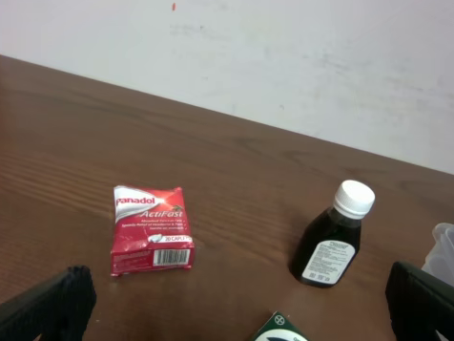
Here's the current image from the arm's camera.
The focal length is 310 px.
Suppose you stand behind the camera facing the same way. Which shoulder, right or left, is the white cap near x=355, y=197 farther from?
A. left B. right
A
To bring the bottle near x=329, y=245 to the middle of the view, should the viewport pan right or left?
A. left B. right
B
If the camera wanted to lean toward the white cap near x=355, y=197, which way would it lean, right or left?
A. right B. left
A
